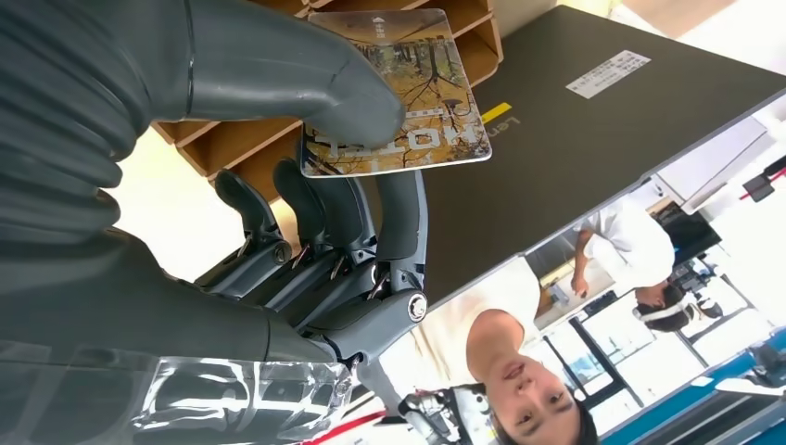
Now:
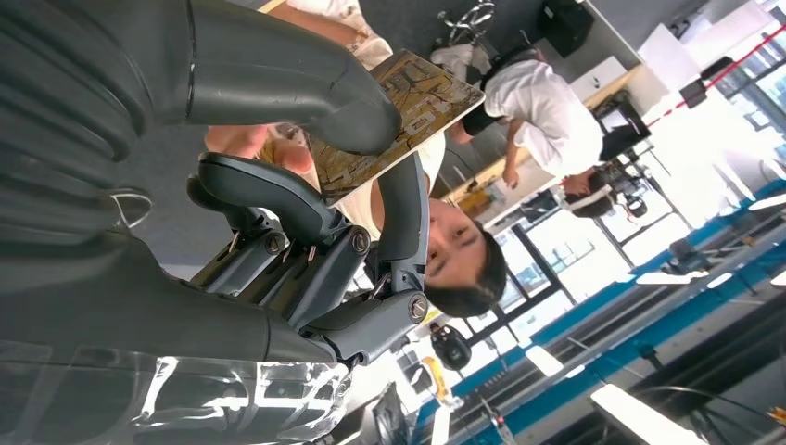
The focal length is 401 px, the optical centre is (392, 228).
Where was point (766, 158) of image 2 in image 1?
out of view
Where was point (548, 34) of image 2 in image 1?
hidden
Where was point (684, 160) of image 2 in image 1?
[756, 255]
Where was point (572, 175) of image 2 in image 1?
[645, 287]
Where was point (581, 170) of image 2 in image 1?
[654, 282]
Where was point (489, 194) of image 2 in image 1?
[552, 294]
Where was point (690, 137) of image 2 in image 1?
[759, 231]
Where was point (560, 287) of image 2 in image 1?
[623, 386]
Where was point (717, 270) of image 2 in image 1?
out of view
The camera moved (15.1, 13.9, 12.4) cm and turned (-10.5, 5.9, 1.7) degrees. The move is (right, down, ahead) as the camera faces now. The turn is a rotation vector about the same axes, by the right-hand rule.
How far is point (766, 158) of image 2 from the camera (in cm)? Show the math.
In image 1: out of view, so can't triangulate
Depth ≈ 442.7 cm
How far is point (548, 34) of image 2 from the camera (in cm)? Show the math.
In image 1: hidden, so can't triangulate
Depth ≈ 257.3 cm
